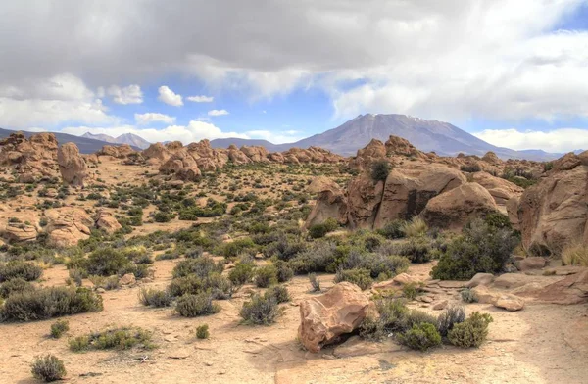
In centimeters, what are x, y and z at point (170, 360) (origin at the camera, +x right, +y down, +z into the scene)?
(-197, 267, 668)

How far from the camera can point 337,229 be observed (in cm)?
2059

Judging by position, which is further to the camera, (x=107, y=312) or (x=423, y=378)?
(x=107, y=312)

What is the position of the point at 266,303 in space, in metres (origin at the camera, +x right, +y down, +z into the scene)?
(-0.55, 2.18, 8.27)

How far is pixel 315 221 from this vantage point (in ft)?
71.3

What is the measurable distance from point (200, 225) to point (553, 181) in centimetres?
2232

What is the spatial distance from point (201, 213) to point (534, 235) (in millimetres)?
28194

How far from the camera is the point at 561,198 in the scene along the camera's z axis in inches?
424

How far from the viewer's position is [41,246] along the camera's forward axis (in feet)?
66.3

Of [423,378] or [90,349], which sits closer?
[423,378]

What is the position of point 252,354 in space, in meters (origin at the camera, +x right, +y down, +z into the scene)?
(-0.67, 2.61, 6.77)

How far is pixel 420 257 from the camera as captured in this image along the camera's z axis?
12.5m

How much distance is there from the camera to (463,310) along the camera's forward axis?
6.83m

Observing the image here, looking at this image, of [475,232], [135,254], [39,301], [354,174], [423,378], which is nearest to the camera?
[423,378]

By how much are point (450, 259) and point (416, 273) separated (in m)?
1.04

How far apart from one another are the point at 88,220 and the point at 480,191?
22.1 metres

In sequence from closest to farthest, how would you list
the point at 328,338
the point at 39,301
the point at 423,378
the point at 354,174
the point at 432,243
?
the point at 423,378 → the point at 328,338 → the point at 39,301 → the point at 432,243 → the point at 354,174

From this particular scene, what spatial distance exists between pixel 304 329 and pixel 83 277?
918 centimetres

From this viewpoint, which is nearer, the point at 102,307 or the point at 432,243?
the point at 102,307

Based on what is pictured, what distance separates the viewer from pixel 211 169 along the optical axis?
59.8 metres

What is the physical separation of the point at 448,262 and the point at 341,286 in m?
4.21

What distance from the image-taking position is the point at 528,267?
9.95 meters

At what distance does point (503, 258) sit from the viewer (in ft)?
33.8
